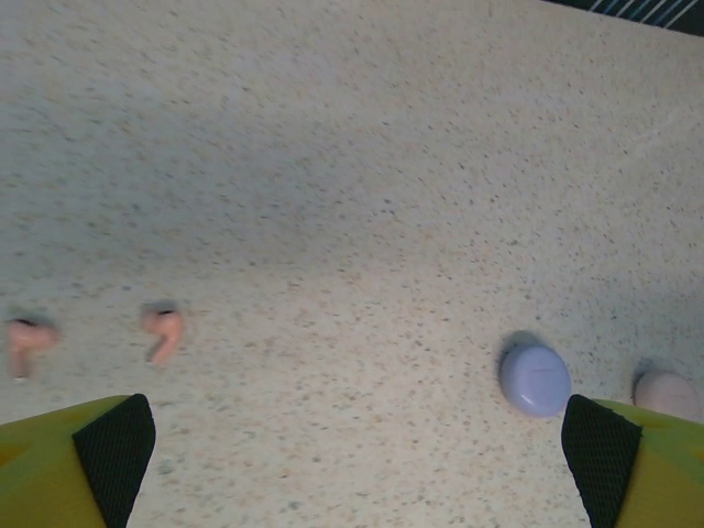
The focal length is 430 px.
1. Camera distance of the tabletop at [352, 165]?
I'd estimate 12.6 inches.
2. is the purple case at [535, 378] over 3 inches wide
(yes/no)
no
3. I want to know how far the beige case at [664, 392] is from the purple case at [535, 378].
roughly 4.4 inches
